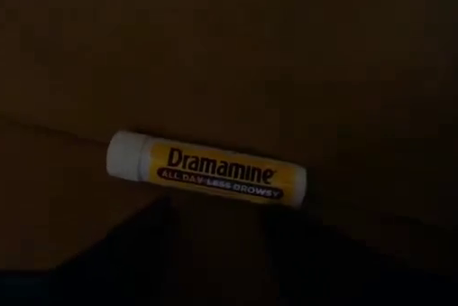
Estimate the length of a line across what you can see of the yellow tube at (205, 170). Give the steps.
Real span ≈ 1.6 cm
Edge pixels: (202, 192), (210, 147)
Span in pixels = √((210 − 202)² + (192 − 147)²) = 46 px
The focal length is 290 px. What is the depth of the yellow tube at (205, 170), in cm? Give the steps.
Depth = focal length × real span / span in pixels = 290 × 1.6 / 46 = 10.1 cm
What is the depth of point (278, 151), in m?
0.103
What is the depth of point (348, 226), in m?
0.106
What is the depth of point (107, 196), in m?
0.111
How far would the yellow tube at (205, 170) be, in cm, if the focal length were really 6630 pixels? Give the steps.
Depth = focal length × real span / span in pixels = 6630 × 1.6 / 46 = 230.6 cm
